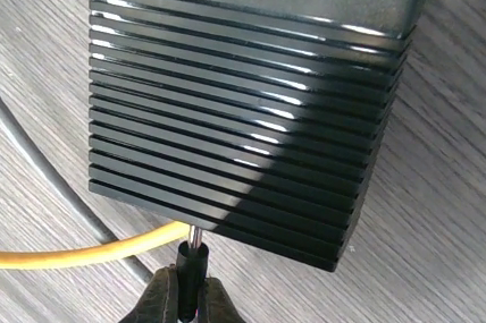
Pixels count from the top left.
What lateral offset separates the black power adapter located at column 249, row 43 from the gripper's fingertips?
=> 0.5 in right or so.
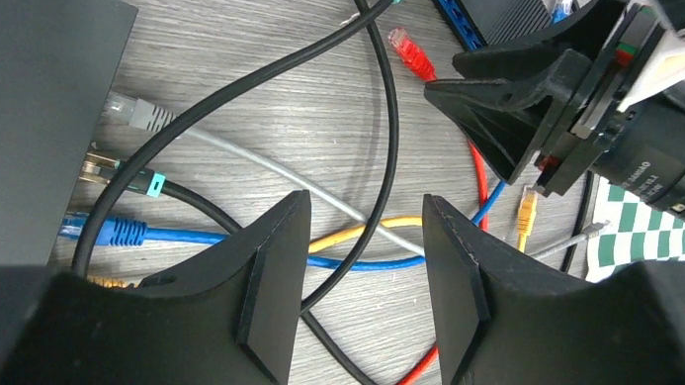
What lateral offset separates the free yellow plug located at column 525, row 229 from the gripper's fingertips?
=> 5.5 in right or so.
